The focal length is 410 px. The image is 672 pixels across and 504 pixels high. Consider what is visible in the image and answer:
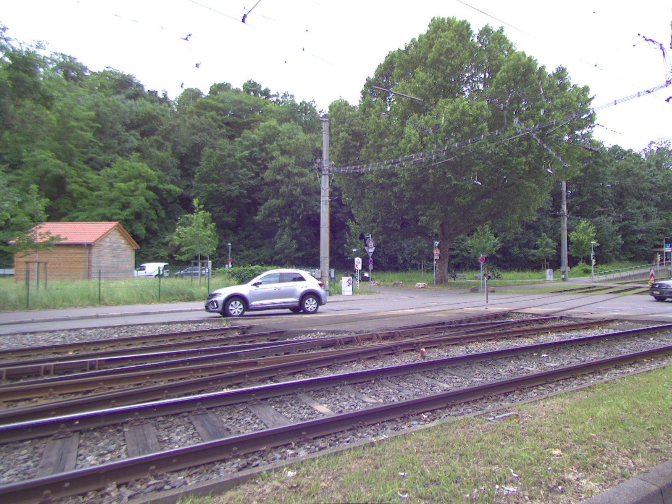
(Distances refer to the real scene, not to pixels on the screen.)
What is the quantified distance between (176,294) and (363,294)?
10.4 meters

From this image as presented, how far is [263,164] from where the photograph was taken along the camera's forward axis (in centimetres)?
6277

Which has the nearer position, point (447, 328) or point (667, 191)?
point (447, 328)

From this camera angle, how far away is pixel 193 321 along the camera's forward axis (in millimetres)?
11779

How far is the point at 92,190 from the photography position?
157ft

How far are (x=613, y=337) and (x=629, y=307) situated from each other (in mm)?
7093

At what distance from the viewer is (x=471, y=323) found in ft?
38.9

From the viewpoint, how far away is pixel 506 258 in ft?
200

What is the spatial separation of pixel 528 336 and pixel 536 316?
3.76 meters

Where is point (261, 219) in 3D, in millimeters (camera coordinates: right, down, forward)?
(-9526, -4094, 54085)

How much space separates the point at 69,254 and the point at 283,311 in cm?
2457

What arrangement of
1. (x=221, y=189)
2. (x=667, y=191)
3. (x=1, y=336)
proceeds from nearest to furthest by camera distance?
(x=1, y=336), (x=221, y=189), (x=667, y=191)

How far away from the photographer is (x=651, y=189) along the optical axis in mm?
68166

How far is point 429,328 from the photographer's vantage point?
10916mm

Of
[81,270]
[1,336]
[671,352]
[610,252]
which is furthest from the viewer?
[610,252]

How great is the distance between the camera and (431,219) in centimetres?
3120

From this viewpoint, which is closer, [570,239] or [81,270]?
[81,270]

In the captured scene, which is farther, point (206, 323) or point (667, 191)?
point (667, 191)

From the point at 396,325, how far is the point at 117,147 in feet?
194

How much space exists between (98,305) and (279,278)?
9.13 meters

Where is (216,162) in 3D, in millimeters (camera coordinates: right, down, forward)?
(-14479, -10515, 51379)

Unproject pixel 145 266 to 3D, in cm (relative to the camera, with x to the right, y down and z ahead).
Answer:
(-2061, 151, 4582)

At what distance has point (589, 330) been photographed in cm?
1019
